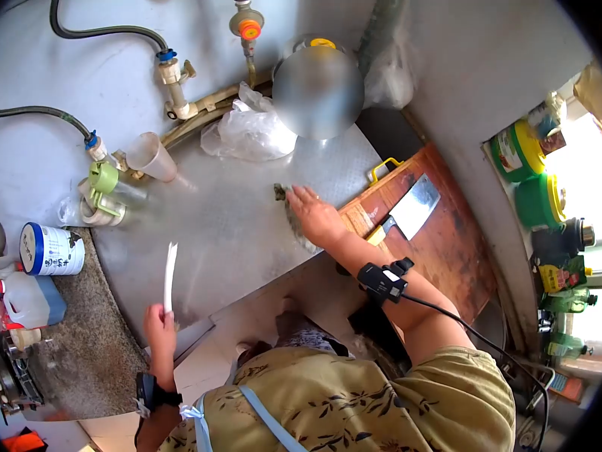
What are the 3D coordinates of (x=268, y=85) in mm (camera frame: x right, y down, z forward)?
(-78, -359, 507)

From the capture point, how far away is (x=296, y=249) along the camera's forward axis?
510 mm

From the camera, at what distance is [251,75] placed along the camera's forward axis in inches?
16.12

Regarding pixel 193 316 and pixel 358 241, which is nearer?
pixel 358 241

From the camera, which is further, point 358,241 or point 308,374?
point 358,241

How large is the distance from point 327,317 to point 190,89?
118.5 centimetres

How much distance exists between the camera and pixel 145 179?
19.71 inches

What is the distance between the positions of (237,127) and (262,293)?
892mm

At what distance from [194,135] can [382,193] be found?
0.500 m

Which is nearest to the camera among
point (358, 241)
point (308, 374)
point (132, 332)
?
point (308, 374)

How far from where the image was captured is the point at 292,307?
1.226 meters

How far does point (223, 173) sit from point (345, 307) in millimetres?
986

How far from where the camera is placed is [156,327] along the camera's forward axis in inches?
13.91

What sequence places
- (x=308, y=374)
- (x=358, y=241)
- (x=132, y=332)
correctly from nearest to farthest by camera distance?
(x=308, y=374) → (x=358, y=241) → (x=132, y=332)

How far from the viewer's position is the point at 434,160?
0.558 m

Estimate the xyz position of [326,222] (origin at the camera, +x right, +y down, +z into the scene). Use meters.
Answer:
(0.045, -0.006, 0.404)

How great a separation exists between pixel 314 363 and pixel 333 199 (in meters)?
0.364

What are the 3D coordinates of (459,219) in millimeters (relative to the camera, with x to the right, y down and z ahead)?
(460, -17, 556)

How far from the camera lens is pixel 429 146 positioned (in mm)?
560

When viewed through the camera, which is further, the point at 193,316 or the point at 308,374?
the point at 193,316

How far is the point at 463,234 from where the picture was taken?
55.6cm

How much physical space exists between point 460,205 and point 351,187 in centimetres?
35.0

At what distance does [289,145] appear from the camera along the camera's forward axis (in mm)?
511
